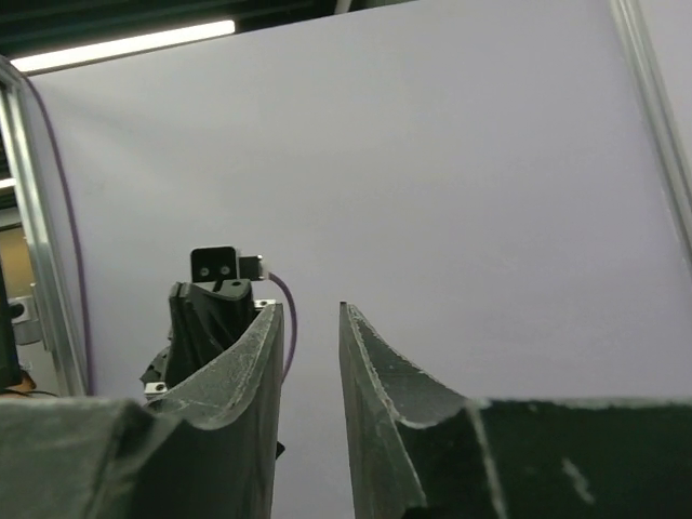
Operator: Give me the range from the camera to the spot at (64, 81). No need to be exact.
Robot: approximately 71cm
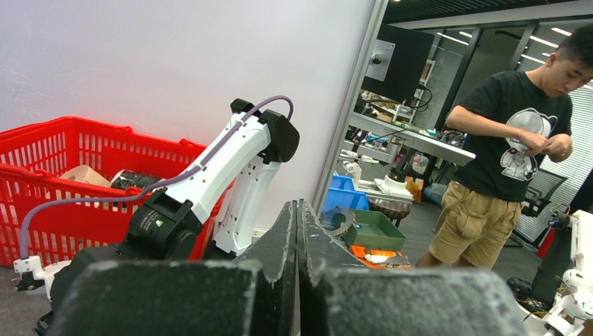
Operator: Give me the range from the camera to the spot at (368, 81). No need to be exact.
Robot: approximately 98cm
